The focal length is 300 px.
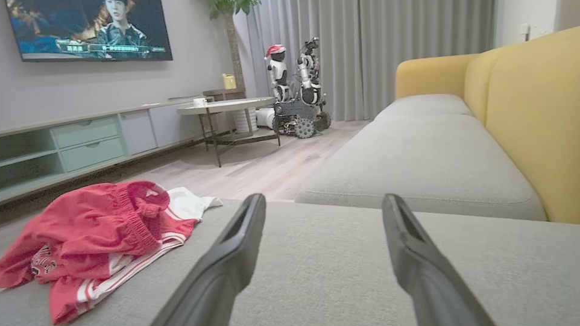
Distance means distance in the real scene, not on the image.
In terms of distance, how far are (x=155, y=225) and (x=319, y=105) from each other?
2.969 m

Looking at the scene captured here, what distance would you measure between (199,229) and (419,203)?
44.4cm

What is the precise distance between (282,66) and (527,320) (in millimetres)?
3942

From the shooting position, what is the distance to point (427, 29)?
10.800 feet

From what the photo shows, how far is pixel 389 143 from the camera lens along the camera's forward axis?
960 mm

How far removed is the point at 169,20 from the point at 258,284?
335.6 cm

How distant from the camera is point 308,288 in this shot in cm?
31.8

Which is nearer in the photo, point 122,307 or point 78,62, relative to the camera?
point 122,307

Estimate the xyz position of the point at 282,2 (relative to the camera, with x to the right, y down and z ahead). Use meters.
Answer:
(-0.090, -2.085, 3.980)

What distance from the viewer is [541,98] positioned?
666mm

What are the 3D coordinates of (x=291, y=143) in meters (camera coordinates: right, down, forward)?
(0.019, -0.190, 2.939)

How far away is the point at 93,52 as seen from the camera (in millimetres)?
2400

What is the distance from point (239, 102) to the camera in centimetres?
253.3

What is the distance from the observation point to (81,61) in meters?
2.341

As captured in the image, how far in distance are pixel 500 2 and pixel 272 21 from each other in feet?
8.772

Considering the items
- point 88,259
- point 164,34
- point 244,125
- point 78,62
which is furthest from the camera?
point 244,125

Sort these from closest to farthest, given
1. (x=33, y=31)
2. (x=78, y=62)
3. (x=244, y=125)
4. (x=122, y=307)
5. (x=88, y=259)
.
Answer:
(x=122, y=307) < (x=88, y=259) < (x=33, y=31) < (x=78, y=62) < (x=244, y=125)

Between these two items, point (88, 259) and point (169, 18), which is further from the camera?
point (169, 18)

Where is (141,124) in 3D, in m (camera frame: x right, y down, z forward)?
(-1.144, -0.296, 2.446)

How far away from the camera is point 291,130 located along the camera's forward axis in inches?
129.34

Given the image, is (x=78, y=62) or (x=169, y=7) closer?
(x=78, y=62)

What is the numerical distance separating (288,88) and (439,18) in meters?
1.941

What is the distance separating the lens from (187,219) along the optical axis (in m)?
0.535
